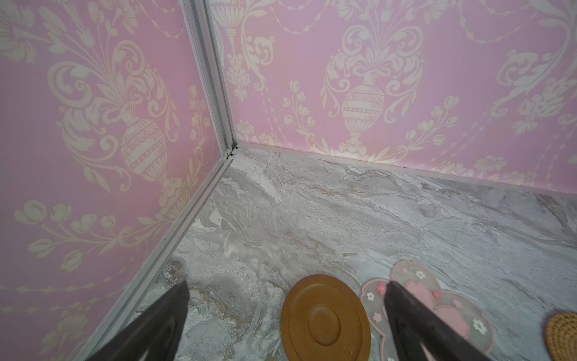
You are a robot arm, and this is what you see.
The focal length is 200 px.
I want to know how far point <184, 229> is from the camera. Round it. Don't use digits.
thirty-five centimetres
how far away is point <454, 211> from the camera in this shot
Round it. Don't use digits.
thirty-seven centimetres
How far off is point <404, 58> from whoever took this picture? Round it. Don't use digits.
thirty-five centimetres
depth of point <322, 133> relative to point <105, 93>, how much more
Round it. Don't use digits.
twenty-two centimetres
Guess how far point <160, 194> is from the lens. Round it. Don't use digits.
thirty-seven centimetres
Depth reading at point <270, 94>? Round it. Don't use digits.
forty-five centimetres
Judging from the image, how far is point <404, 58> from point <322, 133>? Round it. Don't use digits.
twenty centimetres
